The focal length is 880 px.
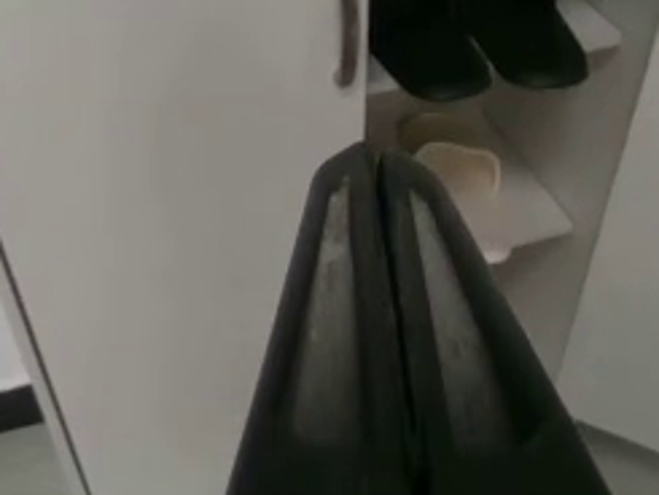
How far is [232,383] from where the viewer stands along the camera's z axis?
70.9cm

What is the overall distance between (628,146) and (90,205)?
1.364 ft

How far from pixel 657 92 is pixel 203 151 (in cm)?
34.7

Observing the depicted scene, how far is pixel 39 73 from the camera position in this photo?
1.525 feet

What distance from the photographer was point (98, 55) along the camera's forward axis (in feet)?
1.544

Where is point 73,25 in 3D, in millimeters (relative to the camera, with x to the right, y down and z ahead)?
(-134, -116, 454)

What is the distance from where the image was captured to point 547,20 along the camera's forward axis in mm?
693

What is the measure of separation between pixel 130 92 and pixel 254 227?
14.3 centimetres

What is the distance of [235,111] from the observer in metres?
0.529

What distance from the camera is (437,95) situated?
63.0 centimetres

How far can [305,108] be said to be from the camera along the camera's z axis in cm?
54.7

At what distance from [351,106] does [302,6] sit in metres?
0.081

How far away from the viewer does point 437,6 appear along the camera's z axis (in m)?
0.697

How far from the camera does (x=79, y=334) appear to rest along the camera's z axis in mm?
609

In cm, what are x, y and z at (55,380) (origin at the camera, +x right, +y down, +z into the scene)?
(-19.6, 9.4, 63.0)

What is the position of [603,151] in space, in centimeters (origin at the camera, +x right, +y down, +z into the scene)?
(23.2, -8.2, 75.7)
